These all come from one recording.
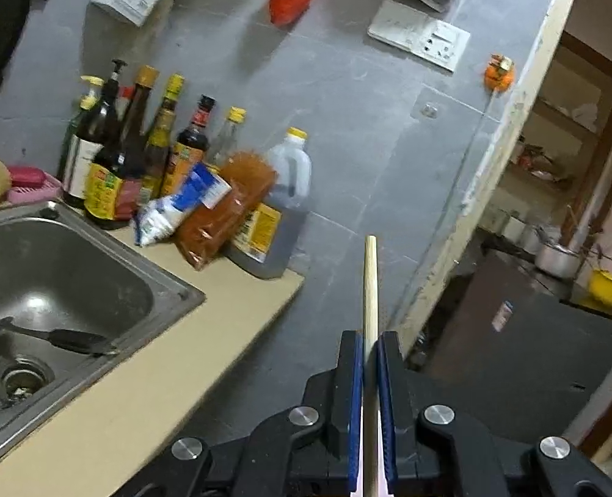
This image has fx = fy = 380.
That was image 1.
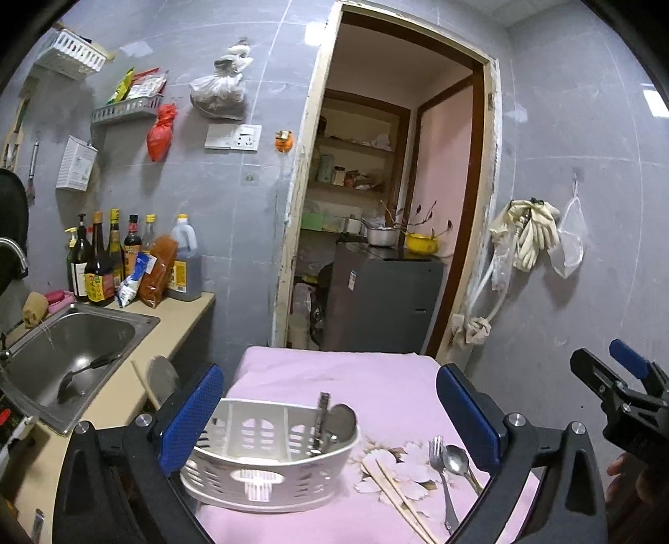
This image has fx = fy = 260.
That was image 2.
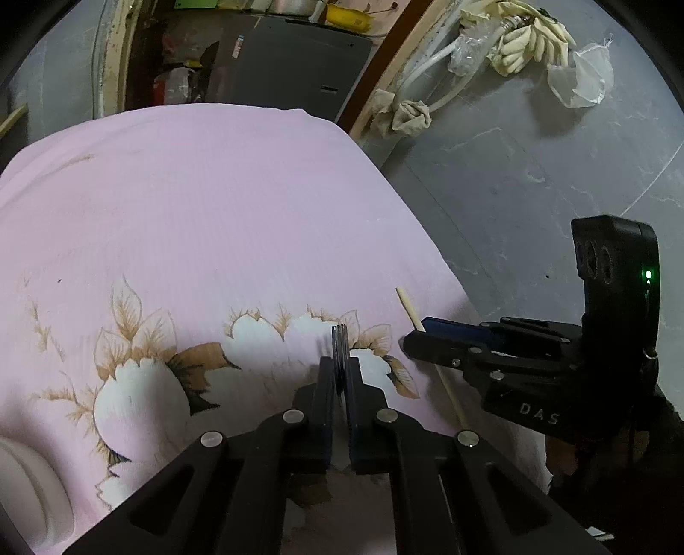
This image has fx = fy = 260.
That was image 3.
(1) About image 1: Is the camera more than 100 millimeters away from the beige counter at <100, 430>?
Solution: yes
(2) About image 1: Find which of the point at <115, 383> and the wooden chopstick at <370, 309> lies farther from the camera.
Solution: point at <115, 383>
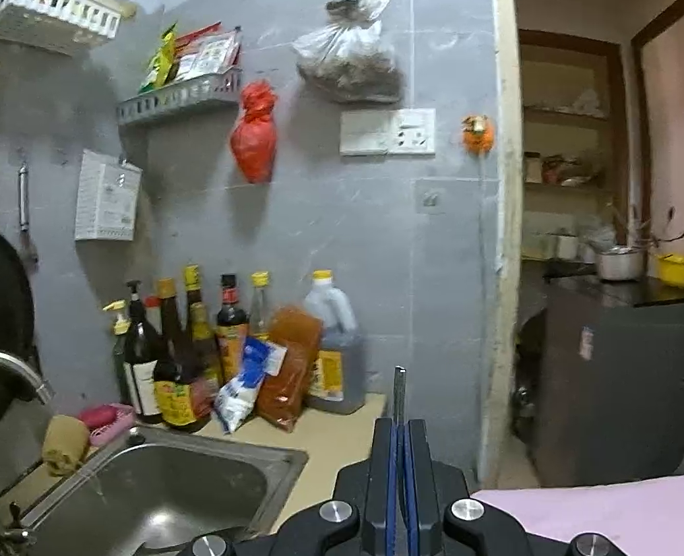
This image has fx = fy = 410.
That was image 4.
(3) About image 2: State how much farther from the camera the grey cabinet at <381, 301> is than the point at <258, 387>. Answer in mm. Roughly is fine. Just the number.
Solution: 905
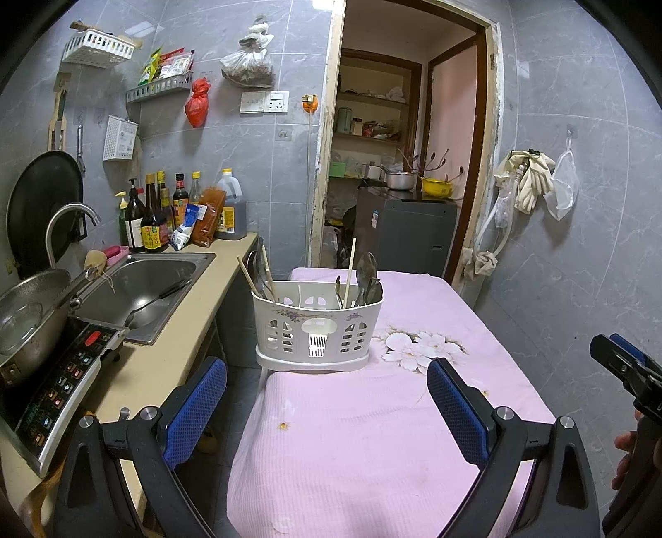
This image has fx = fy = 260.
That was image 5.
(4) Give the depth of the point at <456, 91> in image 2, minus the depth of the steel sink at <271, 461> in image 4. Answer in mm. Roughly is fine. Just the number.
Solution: 564
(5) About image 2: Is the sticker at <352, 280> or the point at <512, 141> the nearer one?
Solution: point at <512, 141>
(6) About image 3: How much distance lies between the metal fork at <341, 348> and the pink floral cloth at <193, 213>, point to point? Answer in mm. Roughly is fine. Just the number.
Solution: 126
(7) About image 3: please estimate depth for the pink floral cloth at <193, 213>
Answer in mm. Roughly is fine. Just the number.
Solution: 146
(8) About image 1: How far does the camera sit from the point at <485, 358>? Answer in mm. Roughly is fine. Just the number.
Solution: 1085
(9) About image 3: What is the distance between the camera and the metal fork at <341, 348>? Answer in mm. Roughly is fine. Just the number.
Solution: 135
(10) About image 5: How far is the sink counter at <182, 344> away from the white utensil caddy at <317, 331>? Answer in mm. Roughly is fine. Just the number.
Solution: 250
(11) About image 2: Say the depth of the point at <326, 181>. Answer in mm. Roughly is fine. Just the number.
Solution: 1944
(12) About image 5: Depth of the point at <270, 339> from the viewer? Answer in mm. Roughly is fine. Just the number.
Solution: 363
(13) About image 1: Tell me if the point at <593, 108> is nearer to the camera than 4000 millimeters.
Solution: yes
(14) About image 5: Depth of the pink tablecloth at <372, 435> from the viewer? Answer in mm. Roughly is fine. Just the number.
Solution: 294
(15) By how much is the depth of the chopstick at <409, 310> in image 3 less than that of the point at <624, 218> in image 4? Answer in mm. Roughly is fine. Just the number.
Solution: 1452
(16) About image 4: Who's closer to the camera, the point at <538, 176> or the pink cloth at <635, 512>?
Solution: pink cloth at <635, 512>
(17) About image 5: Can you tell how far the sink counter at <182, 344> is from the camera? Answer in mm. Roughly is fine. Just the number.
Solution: 394
